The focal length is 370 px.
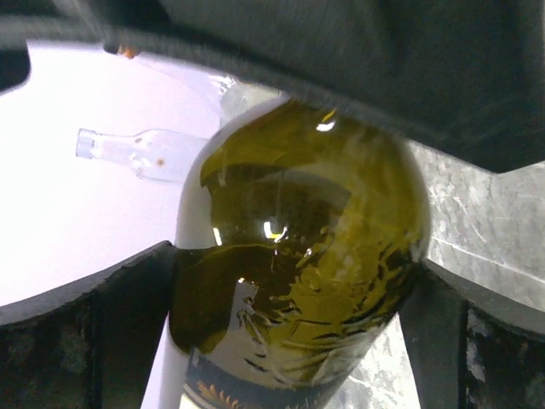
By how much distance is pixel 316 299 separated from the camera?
0.098 metres

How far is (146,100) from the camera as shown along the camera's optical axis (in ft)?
2.273

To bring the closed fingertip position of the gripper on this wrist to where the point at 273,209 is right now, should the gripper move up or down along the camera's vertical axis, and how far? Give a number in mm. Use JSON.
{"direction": "up", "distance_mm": 17}

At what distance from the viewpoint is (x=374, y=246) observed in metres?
0.098

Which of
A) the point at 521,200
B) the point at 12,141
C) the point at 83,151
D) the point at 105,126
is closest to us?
the point at 521,200

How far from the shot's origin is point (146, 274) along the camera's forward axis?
12.3 cm

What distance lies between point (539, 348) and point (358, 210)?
0.049 meters

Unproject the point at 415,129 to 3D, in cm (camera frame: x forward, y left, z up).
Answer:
(6.5, -2.6, 1.4)

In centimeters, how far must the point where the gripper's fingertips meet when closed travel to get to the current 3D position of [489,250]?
20.2

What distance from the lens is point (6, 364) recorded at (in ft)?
0.213

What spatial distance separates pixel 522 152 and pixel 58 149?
0.681 m

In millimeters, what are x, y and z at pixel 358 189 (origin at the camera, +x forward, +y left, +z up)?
(95, -23, 4)

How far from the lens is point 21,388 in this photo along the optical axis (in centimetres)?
6.9

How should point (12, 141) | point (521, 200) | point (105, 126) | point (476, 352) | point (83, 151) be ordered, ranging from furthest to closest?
point (105, 126) > point (12, 141) > point (83, 151) > point (521, 200) > point (476, 352)

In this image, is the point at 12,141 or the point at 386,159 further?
the point at 12,141

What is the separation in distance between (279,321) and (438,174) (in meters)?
0.265

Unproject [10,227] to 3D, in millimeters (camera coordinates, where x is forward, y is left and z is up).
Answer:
(575, 391, -34)

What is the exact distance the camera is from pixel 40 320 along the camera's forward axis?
0.241ft

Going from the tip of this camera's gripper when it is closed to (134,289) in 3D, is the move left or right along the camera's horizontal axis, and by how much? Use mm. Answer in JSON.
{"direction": "left", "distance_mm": 46}

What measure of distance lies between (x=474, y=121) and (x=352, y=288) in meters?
0.054

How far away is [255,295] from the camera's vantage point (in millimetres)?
100

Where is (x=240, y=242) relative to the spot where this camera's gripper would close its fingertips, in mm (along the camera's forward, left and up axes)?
(-50, 13, 8)

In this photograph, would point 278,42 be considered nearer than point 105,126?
Yes

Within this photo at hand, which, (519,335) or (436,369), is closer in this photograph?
(519,335)

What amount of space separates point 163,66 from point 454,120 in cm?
73.8

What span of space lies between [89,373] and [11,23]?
0.247 feet

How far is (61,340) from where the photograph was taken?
7.9 cm
